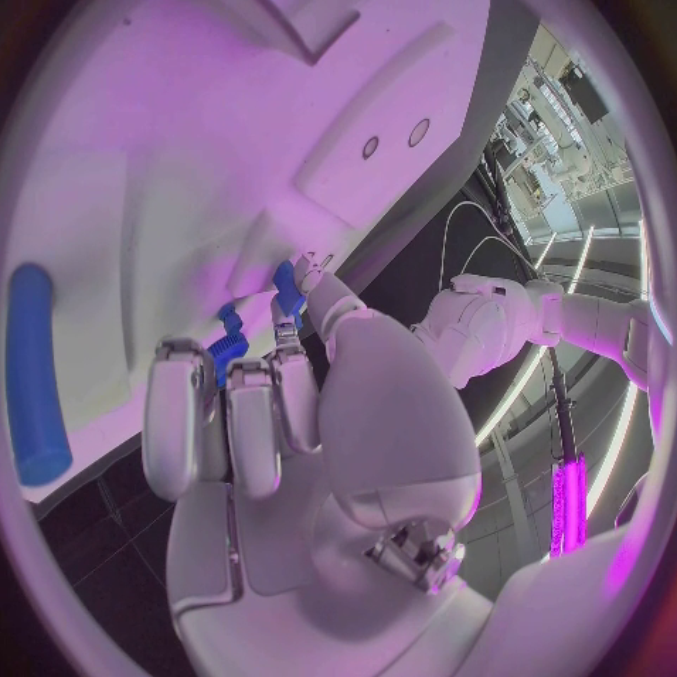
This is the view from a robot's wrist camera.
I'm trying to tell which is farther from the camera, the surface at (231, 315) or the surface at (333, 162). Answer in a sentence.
It would be the surface at (231, 315).

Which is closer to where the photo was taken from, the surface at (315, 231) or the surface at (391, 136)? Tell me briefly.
Looks like the surface at (391, 136).

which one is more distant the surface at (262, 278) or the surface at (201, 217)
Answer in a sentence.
It's the surface at (262, 278).

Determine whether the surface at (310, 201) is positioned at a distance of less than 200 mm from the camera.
yes

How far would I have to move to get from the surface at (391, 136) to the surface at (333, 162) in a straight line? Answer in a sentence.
It comes to 44 mm.

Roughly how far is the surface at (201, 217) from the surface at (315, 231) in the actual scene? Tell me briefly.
About 83 mm apart.

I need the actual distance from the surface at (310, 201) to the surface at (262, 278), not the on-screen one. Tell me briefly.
Estimated: 52 mm.

